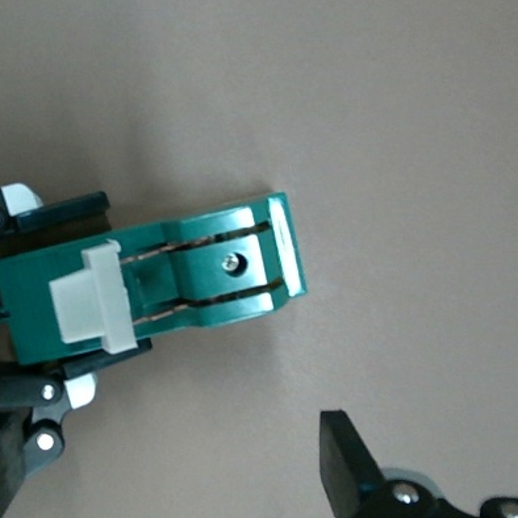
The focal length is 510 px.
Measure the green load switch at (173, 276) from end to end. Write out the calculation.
Actual size ≈ 11.8 cm
Opposite edges: (4, 319), (296, 246)
Size in the image = √((296 − 4)² + (319 − 246)²) = 301 px
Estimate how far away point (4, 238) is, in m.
0.195
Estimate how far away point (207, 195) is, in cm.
22.8
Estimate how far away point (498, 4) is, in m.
0.232
